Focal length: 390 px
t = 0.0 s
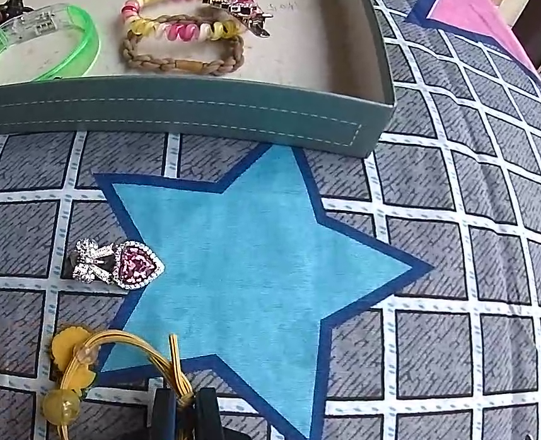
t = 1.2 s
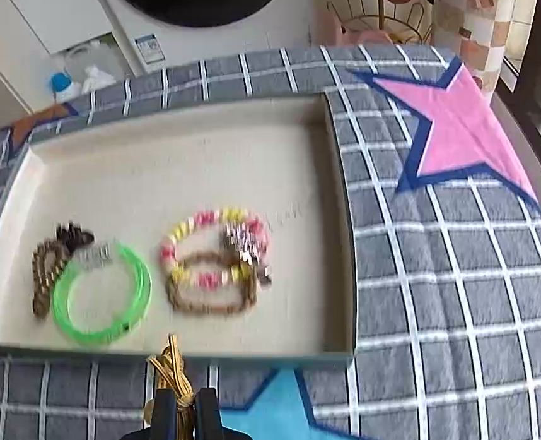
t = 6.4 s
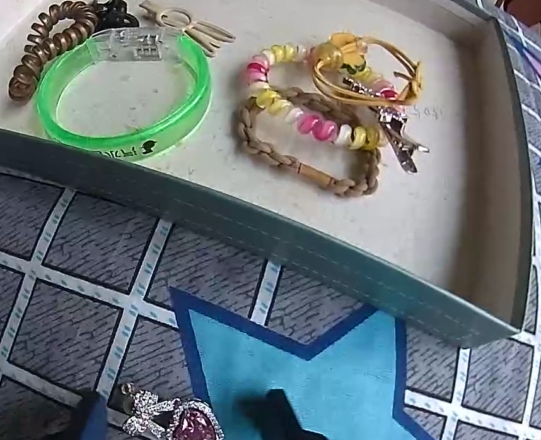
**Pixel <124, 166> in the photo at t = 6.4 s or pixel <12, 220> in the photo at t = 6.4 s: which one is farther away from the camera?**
pixel <12, 220> in the photo at t = 6.4 s

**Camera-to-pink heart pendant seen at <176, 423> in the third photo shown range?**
105 mm

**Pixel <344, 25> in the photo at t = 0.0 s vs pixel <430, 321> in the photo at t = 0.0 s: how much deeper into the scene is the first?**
58 mm

